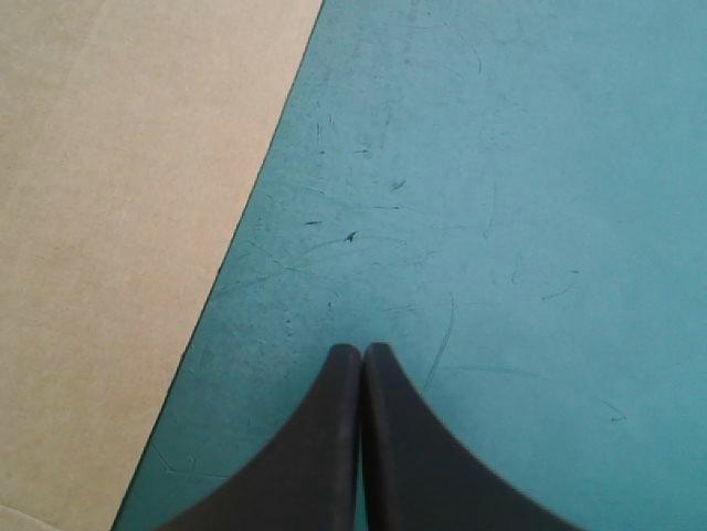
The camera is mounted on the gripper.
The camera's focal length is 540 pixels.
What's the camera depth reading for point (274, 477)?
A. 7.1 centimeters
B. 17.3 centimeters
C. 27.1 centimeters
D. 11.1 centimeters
A
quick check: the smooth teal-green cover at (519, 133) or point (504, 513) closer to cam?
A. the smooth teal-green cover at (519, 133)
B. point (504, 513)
B
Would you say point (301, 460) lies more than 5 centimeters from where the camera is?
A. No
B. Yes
B
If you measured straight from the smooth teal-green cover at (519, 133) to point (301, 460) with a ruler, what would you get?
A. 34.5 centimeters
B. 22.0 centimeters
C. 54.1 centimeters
B
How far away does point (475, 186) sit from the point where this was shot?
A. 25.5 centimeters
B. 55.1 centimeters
A
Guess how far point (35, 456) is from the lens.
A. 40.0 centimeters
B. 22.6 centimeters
B
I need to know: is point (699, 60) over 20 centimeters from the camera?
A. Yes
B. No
A
